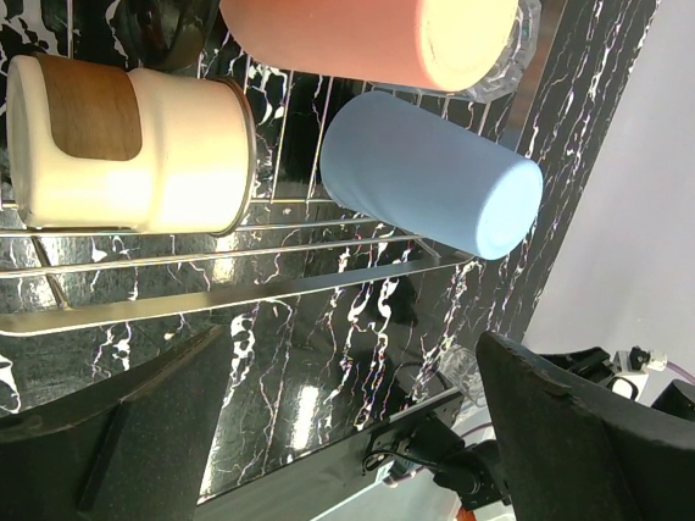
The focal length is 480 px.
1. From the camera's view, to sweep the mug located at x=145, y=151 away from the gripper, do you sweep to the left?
yes
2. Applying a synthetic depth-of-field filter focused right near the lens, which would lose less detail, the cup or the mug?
the mug
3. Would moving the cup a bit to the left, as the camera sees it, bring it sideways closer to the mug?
yes
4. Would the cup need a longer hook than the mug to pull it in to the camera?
yes
